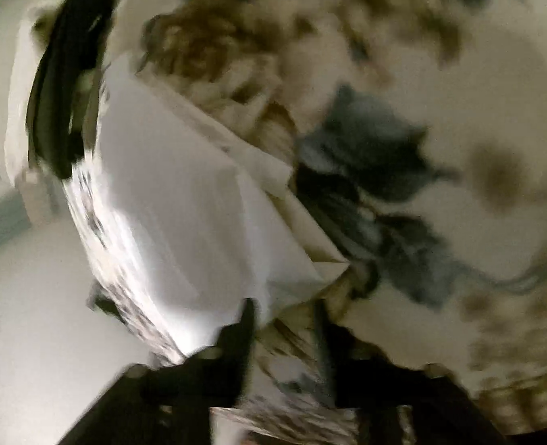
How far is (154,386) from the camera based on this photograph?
0.185 ft

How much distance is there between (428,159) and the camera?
69mm

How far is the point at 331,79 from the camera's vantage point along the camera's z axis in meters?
0.079

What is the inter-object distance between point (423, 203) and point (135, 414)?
0.371ft

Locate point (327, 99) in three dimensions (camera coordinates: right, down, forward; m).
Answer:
(0.019, -0.046, 0.083)

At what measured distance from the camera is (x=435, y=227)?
7.5cm

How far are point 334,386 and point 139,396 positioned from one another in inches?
2.37

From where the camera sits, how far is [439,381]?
0.162ft

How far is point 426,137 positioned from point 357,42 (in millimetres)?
41

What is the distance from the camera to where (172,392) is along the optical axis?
0.056 metres

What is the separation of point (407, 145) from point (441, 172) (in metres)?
0.015

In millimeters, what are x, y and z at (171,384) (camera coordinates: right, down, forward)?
(-32, 48, 58)

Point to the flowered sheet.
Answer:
(467,150)

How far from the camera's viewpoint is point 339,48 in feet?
0.235

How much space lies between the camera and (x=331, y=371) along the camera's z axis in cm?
6.8
